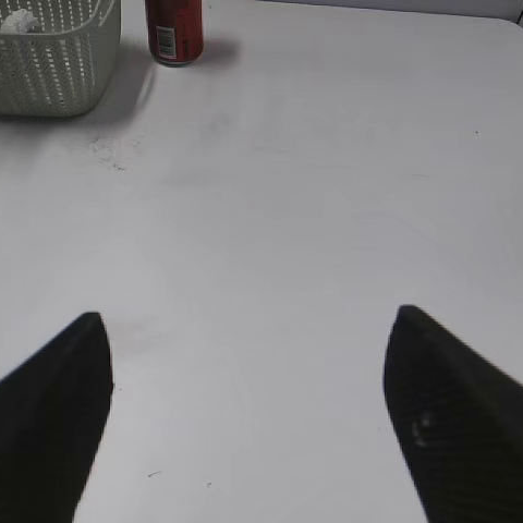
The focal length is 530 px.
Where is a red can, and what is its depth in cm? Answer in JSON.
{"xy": [175, 33], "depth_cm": 51.4}
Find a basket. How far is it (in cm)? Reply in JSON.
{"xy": [52, 71], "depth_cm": 43.2}
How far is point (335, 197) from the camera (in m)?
0.435
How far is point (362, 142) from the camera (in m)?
0.481
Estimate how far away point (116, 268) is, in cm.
38.3
